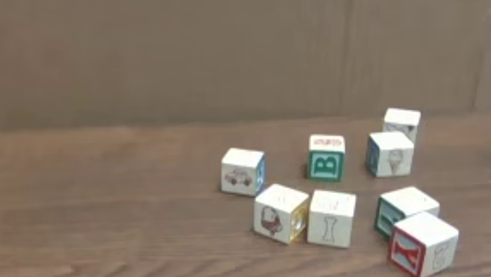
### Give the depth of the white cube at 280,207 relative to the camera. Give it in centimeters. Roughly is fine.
The photo places the white cube at 280,207 at a depth of 40 centimetres.

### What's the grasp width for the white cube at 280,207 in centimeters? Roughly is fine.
The true width of the white cube at 280,207 is 4 centimetres.

